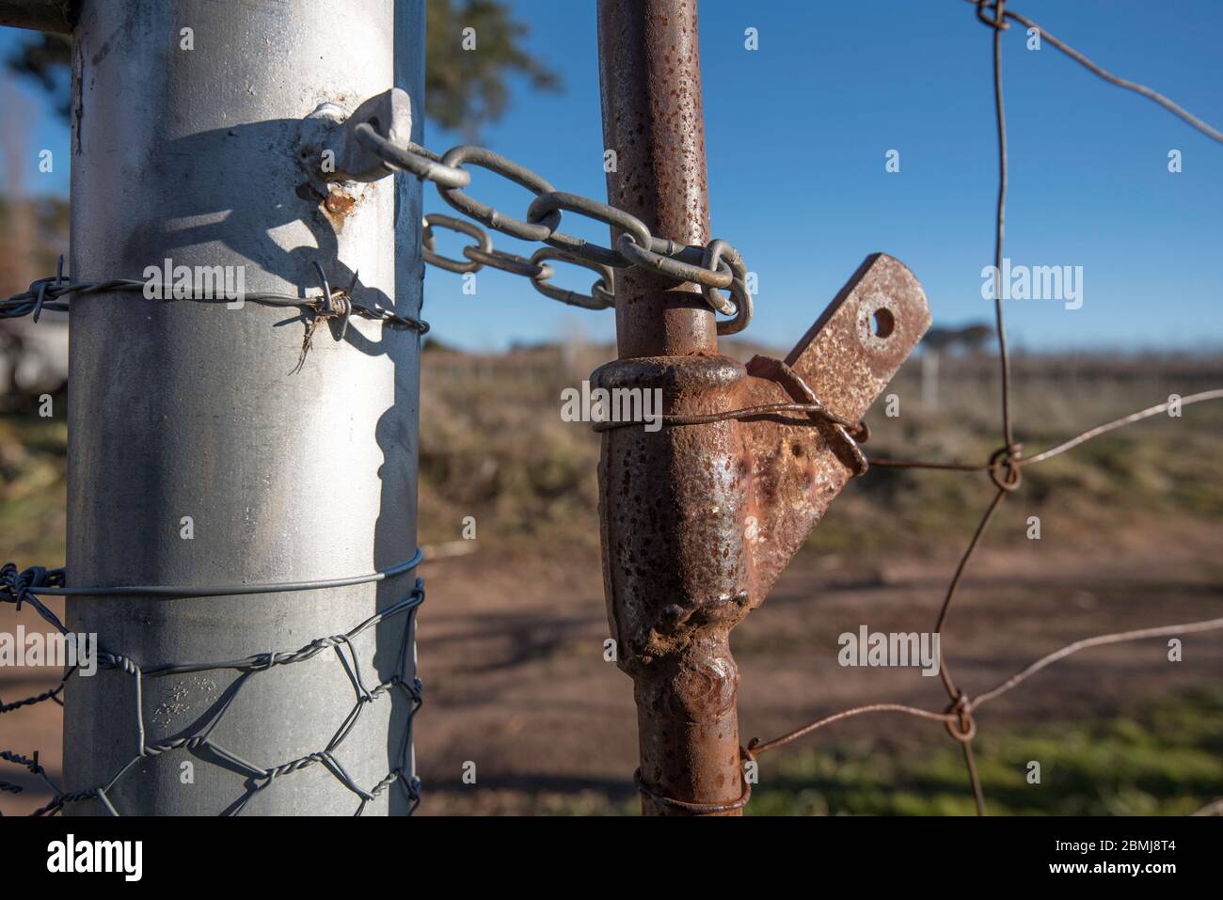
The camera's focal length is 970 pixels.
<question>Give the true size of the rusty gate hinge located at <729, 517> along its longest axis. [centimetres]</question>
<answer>18.8</answer>
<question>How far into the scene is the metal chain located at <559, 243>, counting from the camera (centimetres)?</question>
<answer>28.6</answer>
